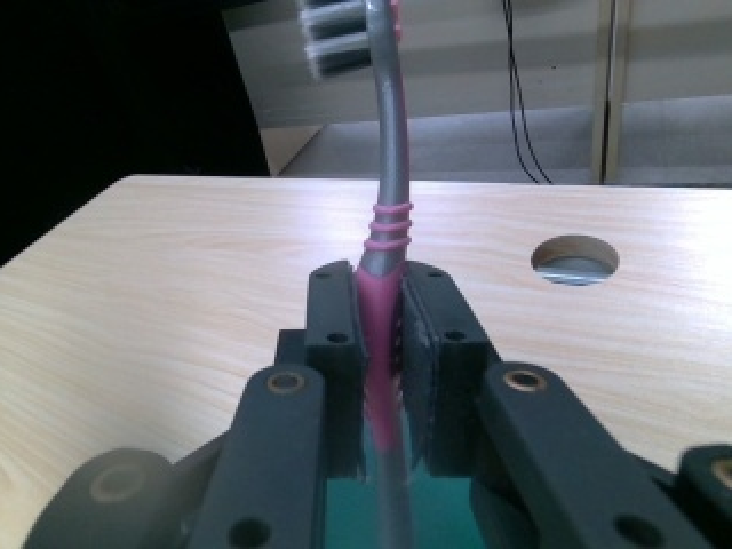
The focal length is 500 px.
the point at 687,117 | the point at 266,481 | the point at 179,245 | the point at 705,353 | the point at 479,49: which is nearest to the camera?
the point at 266,481

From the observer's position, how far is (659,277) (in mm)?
293

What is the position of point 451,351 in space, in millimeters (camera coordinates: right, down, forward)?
(13, 12, 76)

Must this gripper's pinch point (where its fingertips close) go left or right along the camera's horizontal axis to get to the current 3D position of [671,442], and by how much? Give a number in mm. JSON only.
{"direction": "right", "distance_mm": 130}

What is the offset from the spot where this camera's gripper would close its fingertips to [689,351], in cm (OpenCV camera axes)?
(15.7, 3.1, 14.2)

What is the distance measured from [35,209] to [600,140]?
142.8cm

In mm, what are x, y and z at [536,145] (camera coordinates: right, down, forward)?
(507, -388, 1527)

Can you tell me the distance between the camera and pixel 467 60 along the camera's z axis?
1.37 metres

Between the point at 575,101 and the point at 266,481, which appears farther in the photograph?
the point at 575,101

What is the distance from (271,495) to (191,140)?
1384 millimetres

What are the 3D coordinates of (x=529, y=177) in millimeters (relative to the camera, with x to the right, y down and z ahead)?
(509, -305, 1599)

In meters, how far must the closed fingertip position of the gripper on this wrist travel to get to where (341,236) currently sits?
0.29

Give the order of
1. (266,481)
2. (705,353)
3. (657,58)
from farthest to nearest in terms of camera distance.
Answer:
(657,58), (705,353), (266,481)

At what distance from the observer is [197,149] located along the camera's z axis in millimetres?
1322

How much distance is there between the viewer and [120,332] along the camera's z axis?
37.3 centimetres

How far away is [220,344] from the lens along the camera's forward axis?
0.34m

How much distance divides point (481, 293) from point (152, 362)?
22.8 centimetres

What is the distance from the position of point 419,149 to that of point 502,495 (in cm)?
171.1

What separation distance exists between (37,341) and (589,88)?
4.466 feet

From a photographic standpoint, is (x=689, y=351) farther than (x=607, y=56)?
No

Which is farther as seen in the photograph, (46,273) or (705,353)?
(46,273)

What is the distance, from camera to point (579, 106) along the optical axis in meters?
1.36

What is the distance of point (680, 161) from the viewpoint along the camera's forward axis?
1.44 metres

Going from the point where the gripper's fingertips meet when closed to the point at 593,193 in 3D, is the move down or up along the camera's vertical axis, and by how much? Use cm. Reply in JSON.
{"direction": "up", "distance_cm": 6.4}

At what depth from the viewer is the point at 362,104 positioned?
62.20 inches

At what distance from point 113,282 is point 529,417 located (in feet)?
1.46

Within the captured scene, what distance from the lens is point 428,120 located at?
162.4 cm
